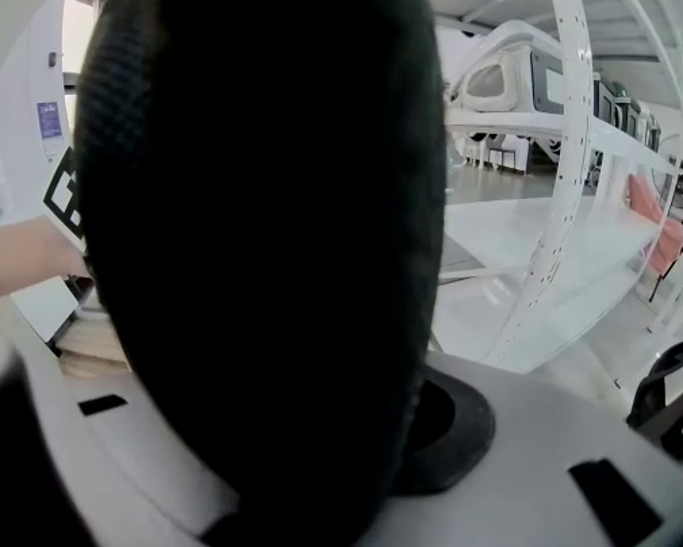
1. What's the range from the camera to point <488, 218> (cm)?
around 72.6cm
2. Guess how far point <492, 214> is from the lens. (Unit: cm)
around 75.0cm
3. From this vantage point, how far off is point <486, 111> (cm)?
around 34.6cm
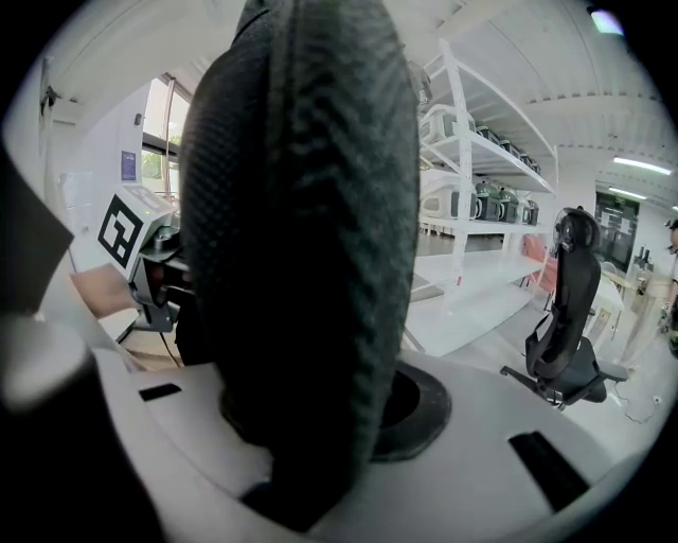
4. What's the range from the camera to point <428, 189> (cm)?
around 85.7cm
5. Guess how far point <422, 214> is from the lens. (Unit: cm)
around 92.3cm
6. From this vantage point, how far off is point <469, 357> (cm)?
around 91.5cm
